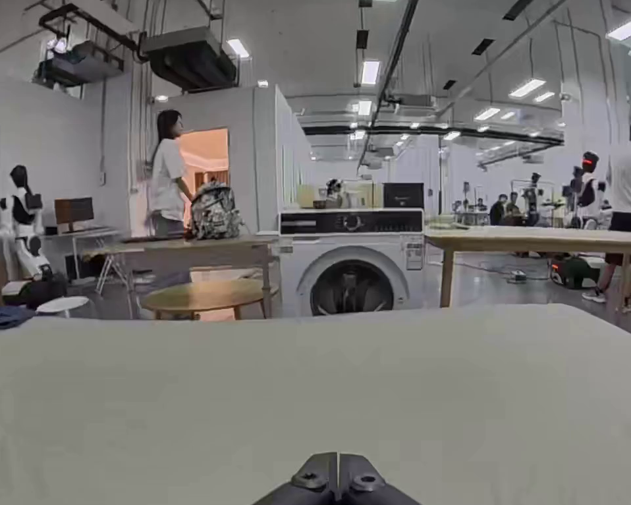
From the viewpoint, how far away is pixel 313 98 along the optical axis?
352.44 inches

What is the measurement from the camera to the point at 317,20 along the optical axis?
24.193 feet

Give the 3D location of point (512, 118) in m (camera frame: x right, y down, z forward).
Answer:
(4.623, -3.323, 7.846)

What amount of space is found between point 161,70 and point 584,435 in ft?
20.768

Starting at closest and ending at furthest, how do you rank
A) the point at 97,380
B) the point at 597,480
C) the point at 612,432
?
the point at 597,480
the point at 612,432
the point at 97,380

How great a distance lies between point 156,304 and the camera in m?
1.786

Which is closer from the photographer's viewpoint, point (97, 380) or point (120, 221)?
point (97, 380)

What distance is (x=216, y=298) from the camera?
70.64 inches

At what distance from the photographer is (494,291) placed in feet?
12.377

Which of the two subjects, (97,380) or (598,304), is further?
(598,304)

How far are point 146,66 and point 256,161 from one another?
280.1 centimetres

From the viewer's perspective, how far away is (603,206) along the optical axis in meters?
3.276

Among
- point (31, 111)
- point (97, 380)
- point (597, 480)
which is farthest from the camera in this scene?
point (31, 111)

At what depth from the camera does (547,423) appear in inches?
16.21

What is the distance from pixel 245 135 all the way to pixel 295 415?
20.955 feet

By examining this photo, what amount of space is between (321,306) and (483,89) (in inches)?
333.98

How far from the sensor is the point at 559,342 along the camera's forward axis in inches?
27.27

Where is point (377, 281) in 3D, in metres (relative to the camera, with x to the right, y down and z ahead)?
(0.261, 0.120, 1.570)

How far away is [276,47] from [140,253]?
846.7 cm

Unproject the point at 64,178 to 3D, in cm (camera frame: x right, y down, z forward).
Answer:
(-396.0, -125.7, 504.4)

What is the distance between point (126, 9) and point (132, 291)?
5.960 meters

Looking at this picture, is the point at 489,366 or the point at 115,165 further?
the point at 115,165

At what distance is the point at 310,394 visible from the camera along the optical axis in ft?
1.854
